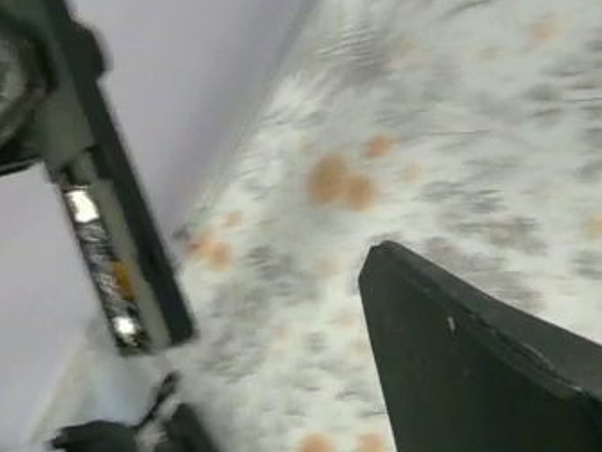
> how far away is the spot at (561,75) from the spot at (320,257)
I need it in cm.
about 22.3 centimetres
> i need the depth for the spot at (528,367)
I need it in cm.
about 9.2 centimetres
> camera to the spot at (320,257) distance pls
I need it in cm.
about 63.7 centimetres
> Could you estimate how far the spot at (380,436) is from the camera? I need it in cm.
about 55.2 centimetres
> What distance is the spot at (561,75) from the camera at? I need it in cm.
about 52.2 centimetres
